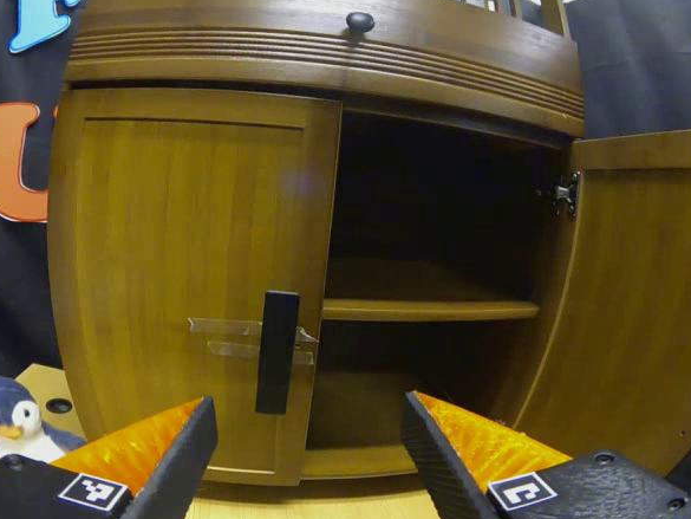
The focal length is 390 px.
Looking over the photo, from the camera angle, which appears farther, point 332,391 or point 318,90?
point 332,391

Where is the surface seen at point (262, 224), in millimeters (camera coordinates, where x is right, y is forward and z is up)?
(-70, 314, 34)

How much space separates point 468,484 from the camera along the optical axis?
0.270 feet

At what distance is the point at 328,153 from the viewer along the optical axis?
0.309 meters

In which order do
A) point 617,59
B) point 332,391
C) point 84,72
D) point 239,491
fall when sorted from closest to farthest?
point 84,72, point 239,491, point 332,391, point 617,59

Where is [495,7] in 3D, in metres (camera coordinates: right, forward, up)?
(0.247, 0.433, 0.440)

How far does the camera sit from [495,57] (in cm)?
30.4

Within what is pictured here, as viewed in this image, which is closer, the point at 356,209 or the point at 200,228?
the point at 200,228

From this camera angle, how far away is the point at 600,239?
31.7cm

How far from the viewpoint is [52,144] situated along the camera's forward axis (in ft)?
0.825

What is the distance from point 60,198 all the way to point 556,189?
1.627ft

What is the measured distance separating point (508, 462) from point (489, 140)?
0.366 m

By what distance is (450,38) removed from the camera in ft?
0.962

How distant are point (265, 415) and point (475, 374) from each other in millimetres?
322

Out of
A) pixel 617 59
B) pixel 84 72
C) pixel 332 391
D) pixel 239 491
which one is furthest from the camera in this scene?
pixel 617 59

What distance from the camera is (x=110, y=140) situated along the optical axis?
0.265 metres

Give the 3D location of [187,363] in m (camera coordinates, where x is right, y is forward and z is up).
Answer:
(-0.152, 0.334, -0.118)

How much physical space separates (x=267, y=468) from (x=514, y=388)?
330 millimetres

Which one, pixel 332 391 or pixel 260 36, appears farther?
pixel 332 391

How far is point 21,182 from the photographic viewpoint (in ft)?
1.847

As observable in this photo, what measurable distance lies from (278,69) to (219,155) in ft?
0.318

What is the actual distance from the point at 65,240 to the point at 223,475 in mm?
364

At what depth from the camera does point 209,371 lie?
34.1cm
